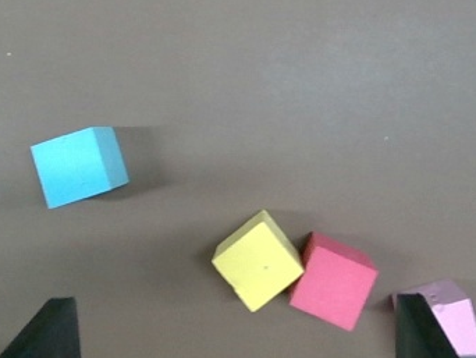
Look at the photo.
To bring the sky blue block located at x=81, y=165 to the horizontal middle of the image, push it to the right.
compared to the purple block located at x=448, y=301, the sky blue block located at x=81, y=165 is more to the left in this shot.
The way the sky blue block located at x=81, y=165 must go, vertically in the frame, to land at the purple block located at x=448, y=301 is down.
